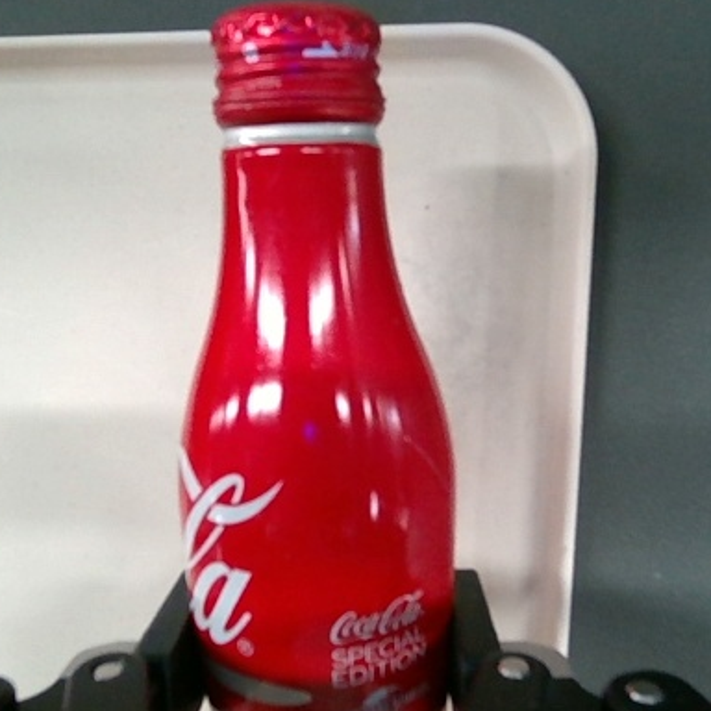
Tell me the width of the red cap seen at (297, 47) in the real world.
23 mm
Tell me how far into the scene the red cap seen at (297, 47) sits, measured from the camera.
97 mm
